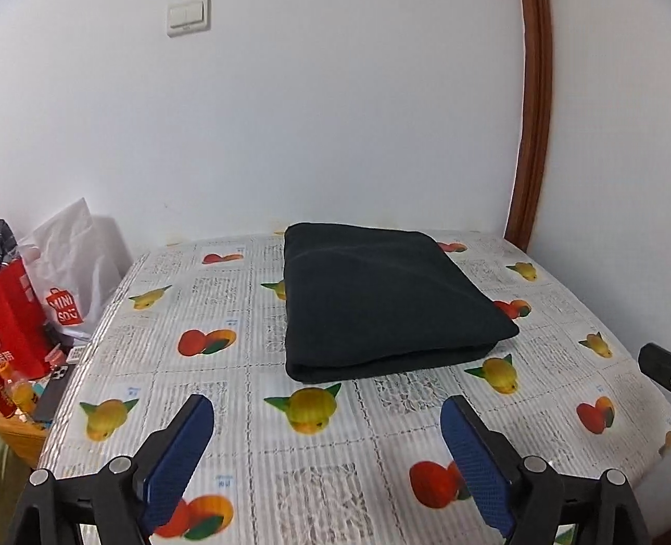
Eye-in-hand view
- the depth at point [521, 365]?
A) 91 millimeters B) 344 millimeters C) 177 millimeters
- B)
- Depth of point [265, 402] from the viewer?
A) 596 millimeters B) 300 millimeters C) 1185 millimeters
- B)
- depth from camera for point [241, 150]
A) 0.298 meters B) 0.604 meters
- B)
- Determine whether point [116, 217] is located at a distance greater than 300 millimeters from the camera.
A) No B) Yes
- B)
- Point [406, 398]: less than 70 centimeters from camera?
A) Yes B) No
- A)
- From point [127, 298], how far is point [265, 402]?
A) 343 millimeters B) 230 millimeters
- A)
